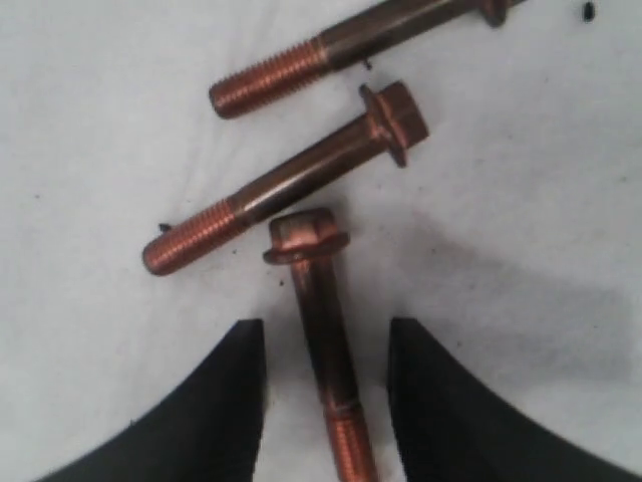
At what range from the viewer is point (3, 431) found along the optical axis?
0.441ft

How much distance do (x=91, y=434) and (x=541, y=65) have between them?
0.478 feet

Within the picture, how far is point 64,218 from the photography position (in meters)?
0.13

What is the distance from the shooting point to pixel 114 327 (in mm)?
130

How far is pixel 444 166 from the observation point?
0.12 m

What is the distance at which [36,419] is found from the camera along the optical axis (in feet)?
0.44

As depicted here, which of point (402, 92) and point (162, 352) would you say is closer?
point (402, 92)

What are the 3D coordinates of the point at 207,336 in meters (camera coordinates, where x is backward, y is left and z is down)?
(-0.128, 0.029, 0.030)

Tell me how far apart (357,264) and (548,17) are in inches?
2.85

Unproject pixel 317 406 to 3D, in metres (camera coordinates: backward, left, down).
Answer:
(-0.126, 0.001, 0.047)

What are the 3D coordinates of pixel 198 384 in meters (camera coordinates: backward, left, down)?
(-0.086, 0.021, 0.028)

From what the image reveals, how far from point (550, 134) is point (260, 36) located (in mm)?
73

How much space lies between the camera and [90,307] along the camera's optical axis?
130 millimetres

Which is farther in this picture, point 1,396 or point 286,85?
point 1,396

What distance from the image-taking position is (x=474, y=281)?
0.395 feet

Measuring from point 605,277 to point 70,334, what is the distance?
0.13 meters

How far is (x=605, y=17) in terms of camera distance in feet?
0.37

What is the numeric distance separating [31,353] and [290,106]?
0.09 metres

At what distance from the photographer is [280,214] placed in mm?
122
